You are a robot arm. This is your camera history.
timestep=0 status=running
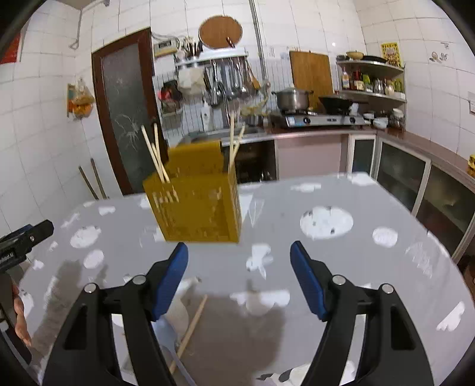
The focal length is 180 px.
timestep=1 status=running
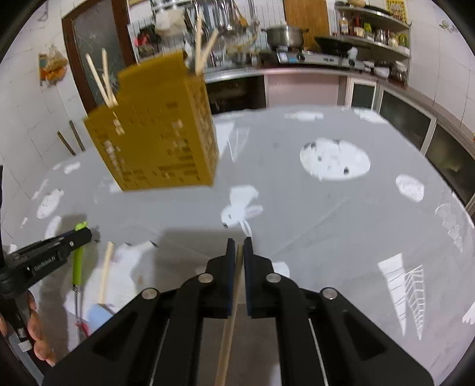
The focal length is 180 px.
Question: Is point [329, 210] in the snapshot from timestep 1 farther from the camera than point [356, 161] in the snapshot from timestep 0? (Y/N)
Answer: N

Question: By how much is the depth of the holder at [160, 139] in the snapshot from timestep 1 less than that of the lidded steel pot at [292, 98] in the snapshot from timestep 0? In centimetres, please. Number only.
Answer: 92.3

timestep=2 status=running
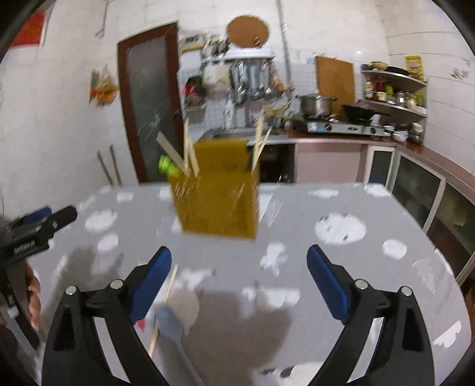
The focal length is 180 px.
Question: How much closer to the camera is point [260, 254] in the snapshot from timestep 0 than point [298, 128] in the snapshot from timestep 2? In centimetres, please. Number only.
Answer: 96.0

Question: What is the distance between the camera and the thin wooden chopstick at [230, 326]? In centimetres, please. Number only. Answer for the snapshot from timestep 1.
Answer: 9.1

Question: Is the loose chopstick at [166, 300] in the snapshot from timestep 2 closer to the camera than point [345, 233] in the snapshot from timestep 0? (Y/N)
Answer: Y

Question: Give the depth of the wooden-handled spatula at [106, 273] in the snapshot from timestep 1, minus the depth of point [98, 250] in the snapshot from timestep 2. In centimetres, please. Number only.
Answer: -15.7

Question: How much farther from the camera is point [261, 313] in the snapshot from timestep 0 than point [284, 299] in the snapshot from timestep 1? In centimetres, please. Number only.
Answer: 13.8

